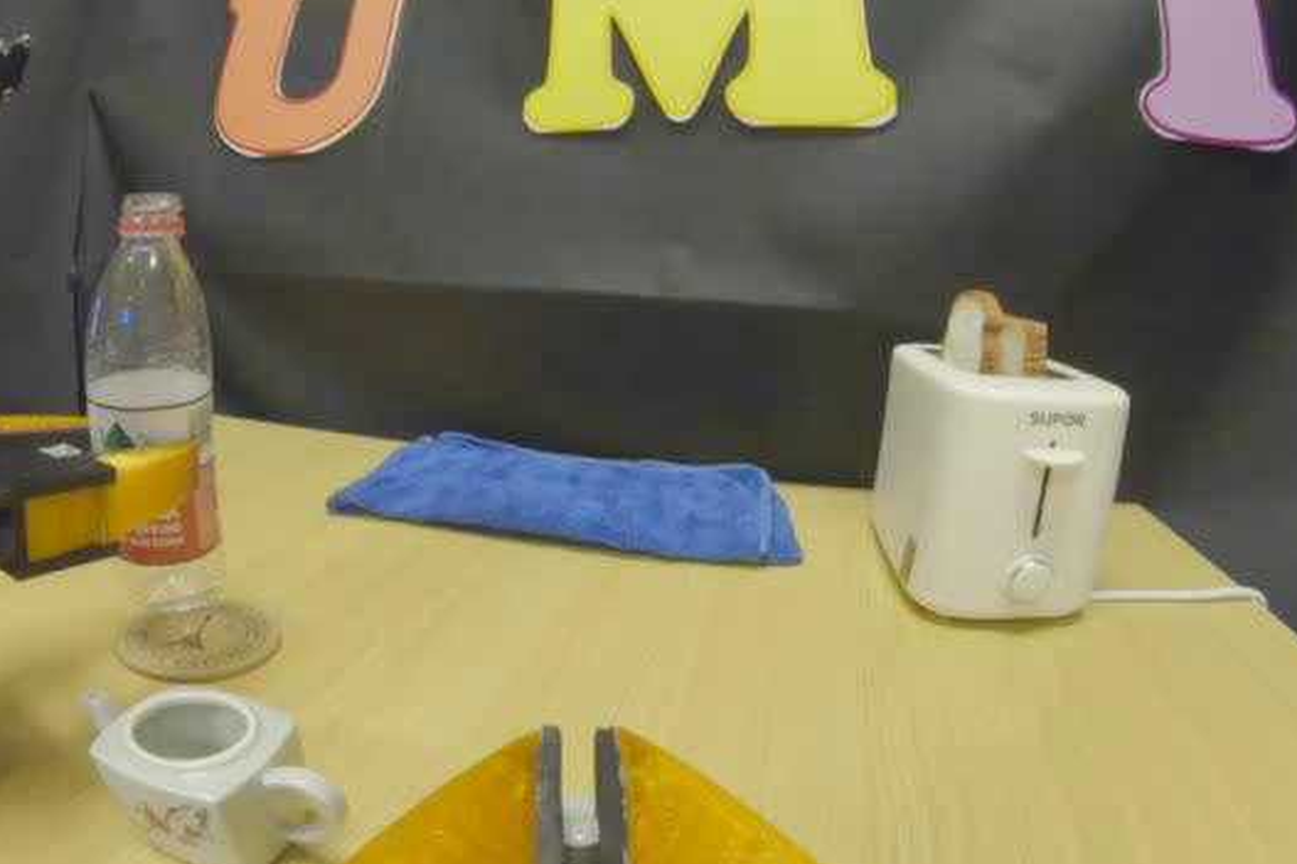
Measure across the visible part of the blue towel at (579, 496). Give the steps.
True size: about 34.5 cm
Edges: (371, 474), (789, 519)
Size in pixels = sqrt((789 - 371)^2 + (519 - 474)^2) = 420 px
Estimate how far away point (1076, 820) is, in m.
0.22
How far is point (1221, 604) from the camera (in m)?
0.39
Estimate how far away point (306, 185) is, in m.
0.85
